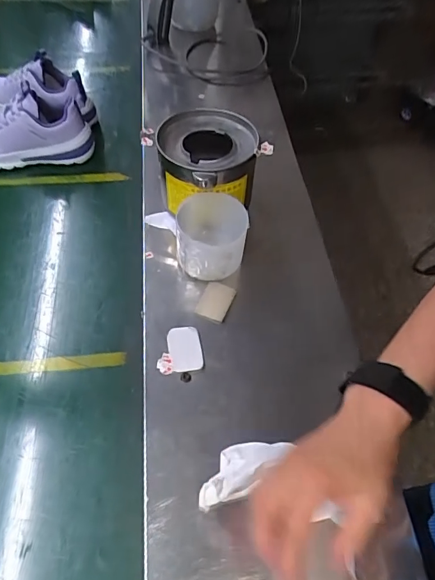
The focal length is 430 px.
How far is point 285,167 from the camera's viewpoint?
2.904ft

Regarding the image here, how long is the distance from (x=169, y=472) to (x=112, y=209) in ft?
1.42

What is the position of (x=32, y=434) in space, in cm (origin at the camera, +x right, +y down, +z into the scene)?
(-21.2, 16.6, 48.7)

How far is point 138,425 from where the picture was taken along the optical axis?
496mm

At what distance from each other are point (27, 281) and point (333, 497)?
1.597 ft

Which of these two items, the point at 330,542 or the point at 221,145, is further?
the point at 221,145

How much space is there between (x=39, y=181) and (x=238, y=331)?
0.43 metres

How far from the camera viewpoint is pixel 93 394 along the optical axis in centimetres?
51.7

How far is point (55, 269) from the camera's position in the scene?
0.61 m

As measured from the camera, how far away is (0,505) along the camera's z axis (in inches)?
17.60

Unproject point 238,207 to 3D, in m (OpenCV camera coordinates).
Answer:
(0.028, -0.110, 0.572)

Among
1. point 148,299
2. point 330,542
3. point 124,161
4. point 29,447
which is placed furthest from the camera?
point 124,161

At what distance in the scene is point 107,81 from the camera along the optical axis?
88.1 centimetres

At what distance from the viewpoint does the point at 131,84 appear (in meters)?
0.85

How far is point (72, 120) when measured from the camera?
26.98 inches

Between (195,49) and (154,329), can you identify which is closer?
(154,329)

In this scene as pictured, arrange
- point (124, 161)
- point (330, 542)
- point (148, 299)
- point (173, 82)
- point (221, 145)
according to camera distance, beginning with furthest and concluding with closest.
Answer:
point (173, 82) → point (124, 161) → point (221, 145) → point (148, 299) → point (330, 542)

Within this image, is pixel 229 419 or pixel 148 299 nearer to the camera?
pixel 229 419

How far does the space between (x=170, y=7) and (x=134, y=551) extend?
3.023 feet

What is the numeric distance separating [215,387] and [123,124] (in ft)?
1.74

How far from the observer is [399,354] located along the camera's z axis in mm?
332

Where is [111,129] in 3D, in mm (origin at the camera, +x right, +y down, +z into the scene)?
(-191, -289, 771)

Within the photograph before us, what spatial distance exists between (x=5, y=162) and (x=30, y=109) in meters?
0.11
